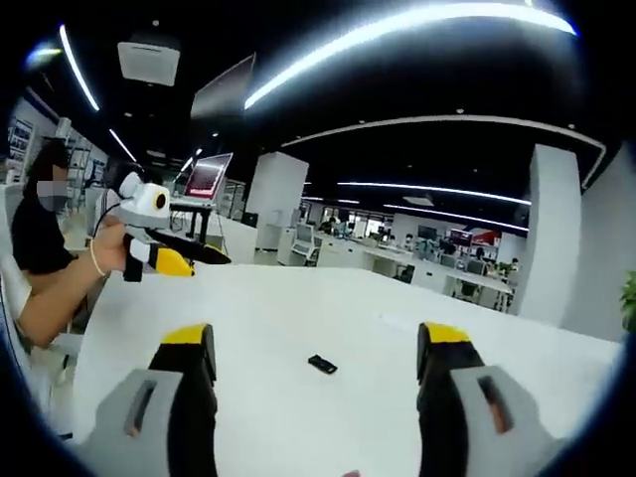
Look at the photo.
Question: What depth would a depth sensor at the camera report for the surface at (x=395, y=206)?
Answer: 4.99 m

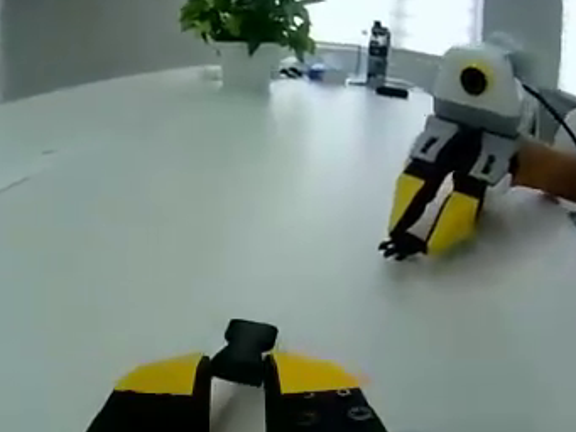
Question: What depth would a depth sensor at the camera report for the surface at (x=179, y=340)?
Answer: 0.15 m

